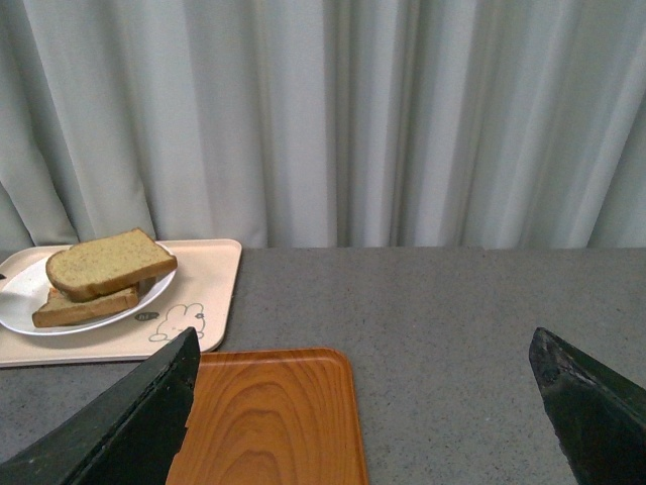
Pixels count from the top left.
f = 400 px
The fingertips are 28.2 cm off the table.
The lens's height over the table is 35.1 cm.
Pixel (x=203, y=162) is 16.2 cm above the table.
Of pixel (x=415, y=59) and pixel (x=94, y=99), pixel (x=415, y=59) is higher.
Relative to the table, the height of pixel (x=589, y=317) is 0.0 cm.
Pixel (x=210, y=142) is 19.4 cm above the table.
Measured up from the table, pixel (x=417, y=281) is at 0.0 cm.
